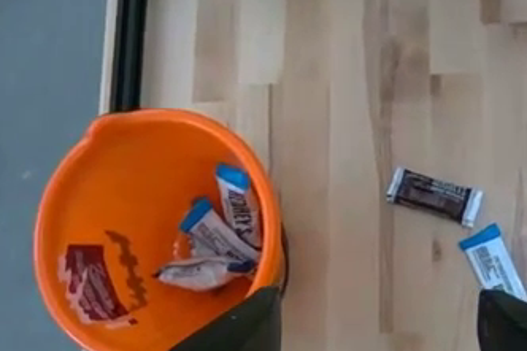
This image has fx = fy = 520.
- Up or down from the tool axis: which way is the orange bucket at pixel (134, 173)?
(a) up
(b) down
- b
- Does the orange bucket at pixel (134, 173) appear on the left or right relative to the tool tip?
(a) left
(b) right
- a
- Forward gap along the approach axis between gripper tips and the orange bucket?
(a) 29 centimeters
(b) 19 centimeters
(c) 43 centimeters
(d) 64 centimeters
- a
